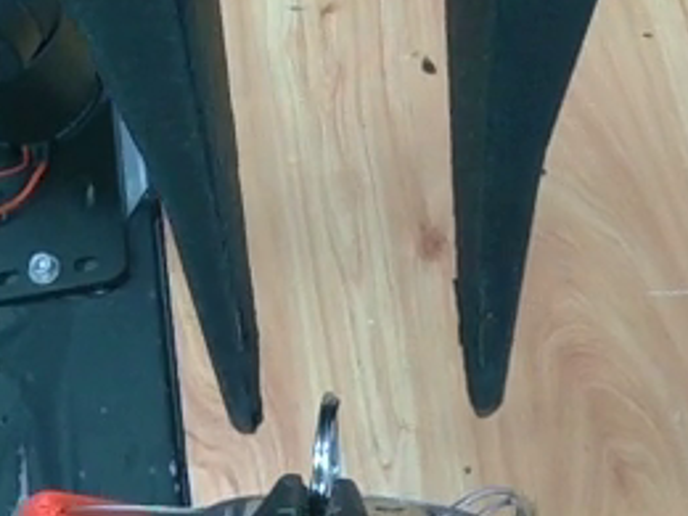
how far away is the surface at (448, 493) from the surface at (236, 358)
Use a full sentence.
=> The distance from the surface at (236, 358) to the surface at (448, 493) is 30.8 centimetres.
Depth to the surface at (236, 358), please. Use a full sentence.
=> Along the camera's viewing axis, the surface at (236, 358) is 15.7 centimetres out.
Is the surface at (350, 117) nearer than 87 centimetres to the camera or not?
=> yes
